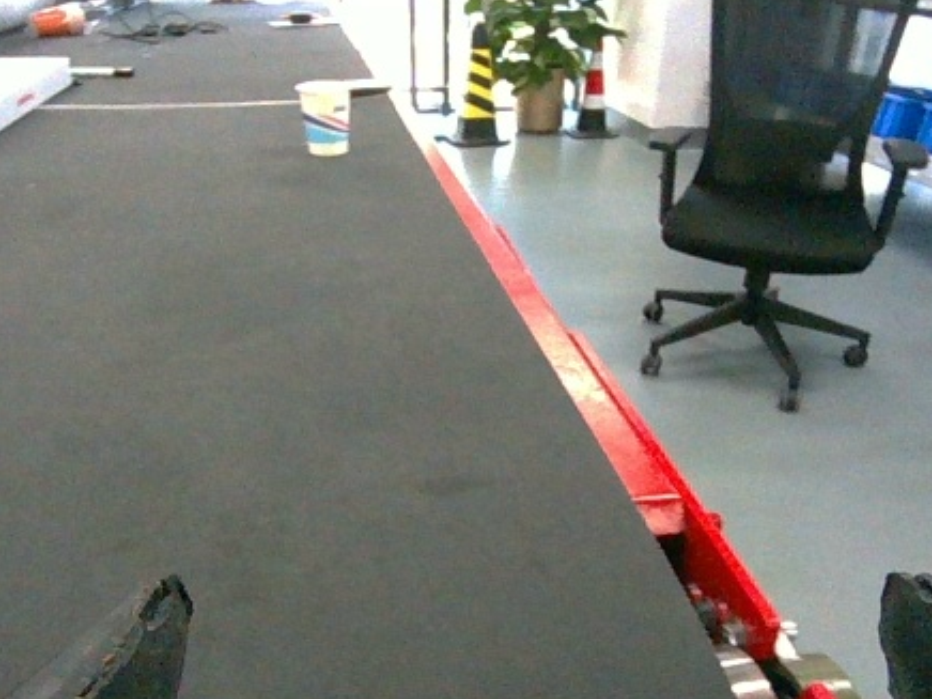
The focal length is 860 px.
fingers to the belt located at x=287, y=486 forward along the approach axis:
336 millimetres
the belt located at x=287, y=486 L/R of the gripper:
Left
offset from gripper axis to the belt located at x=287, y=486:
Left 110 millimetres, down 214 millimetres
